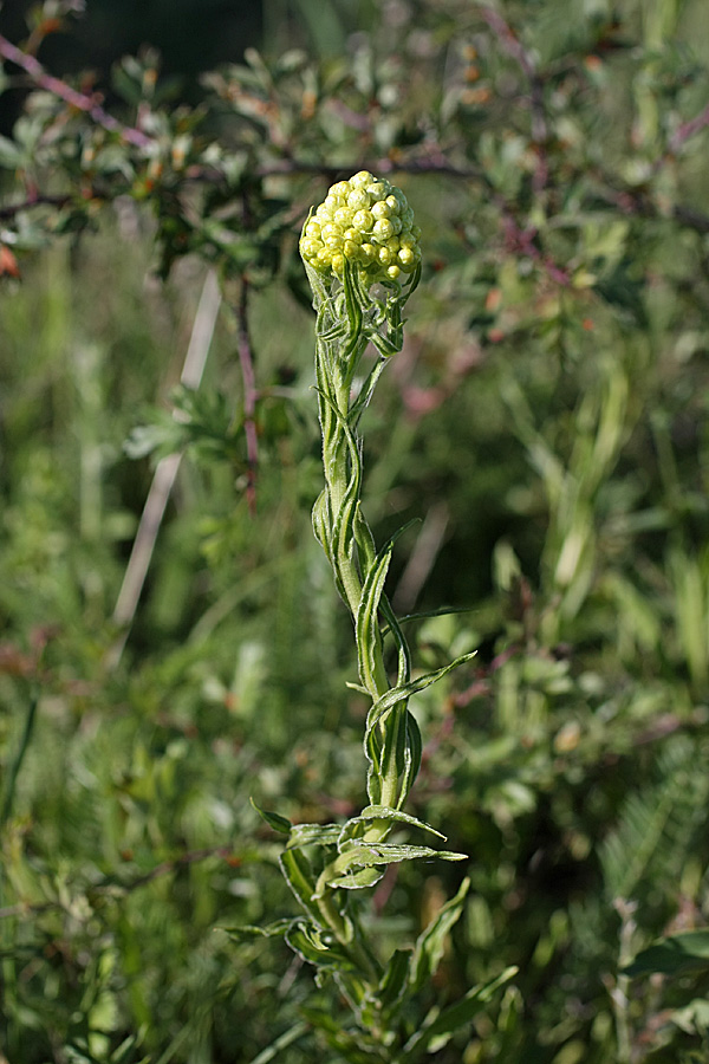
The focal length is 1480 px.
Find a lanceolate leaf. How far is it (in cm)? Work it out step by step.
Position in the image: (435, 940)
Endpoints: (411, 991), (467, 878)
Apparent size = √((467 − 411)² + (991 − 878)²) = 126 px
Physical size ≈ 3.6 cm
Distance from the camera = focal length × physical size / apparent size = 1480 × 3.6 / 126 = 42.3 cm
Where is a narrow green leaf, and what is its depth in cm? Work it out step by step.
Position in the image: (371, 617)
Endpoints: (364, 685), (390, 539)
Apparent size = √((390 − 364)² + (685 − 539)²) = 148 px
Physical size ≈ 3.6 cm
Distance from the camera = focal length × physical size / apparent size = 1480 × 3.6 / 148 = 36.0 cm
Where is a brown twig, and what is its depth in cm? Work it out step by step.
Position in the image: (248, 394)
Endpoints: (241, 276), (253, 514)
Apparent size = √((253 − 241)² + (514 − 276)²) = 238 px
Physical size ≈ 7.7 cm
Distance from the camera = focal length × physical size / apparent size = 1480 × 7.7 / 238 = 47.9 cm
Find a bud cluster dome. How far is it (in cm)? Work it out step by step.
Position in the image: (363, 229)
Endpoints: (304, 227), (420, 233)
Apparent size = √((420 − 304)² + (233 − 227)²) = 116 px
Physical size ≈ 2.7 cm
Distance from the camera = focal length × physical size / apparent size = 1480 × 2.7 / 116 = 34.4 cm
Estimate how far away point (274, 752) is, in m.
0.614
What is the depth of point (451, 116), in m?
0.544
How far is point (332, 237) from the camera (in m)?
0.345
